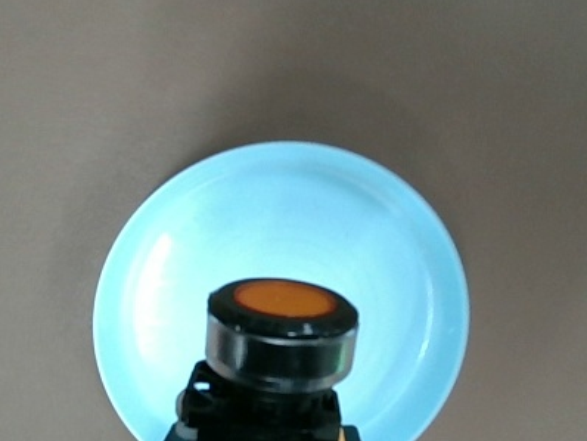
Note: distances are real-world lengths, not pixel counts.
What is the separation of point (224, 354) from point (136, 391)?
18.6cm

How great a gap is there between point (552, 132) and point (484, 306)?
0.097 metres

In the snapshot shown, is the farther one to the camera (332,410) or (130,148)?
(130,148)

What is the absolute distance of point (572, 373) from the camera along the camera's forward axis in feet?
1.050

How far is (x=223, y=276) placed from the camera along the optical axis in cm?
28.3

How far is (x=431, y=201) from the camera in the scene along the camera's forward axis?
0.295 meters

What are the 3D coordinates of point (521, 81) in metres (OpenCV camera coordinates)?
(0.114, -0.069, 0.289)

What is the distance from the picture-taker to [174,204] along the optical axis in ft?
0.882

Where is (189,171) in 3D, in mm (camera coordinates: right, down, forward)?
(-47, -22, 263)

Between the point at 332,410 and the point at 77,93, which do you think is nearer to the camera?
the point at 332,410

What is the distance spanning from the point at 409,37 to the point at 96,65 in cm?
14.7

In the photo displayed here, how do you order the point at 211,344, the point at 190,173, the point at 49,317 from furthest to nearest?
the point at 49,317, the point at 190,173, the point at 211,344

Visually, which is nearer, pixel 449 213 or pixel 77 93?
pixel 77 93

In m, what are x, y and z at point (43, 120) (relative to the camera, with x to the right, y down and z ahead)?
(-0.116, -0.046, 0.269)

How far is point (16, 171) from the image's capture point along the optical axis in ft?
0.891

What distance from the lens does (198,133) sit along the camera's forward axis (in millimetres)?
277

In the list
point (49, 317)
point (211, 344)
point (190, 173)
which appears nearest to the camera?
point (211, 344)

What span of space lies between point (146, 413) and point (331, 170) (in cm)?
15.3

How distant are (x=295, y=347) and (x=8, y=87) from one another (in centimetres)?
21.6

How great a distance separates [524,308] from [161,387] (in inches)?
7.85

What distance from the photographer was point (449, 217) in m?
0.297

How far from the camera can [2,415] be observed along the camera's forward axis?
290mm

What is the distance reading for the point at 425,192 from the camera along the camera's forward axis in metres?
0.294
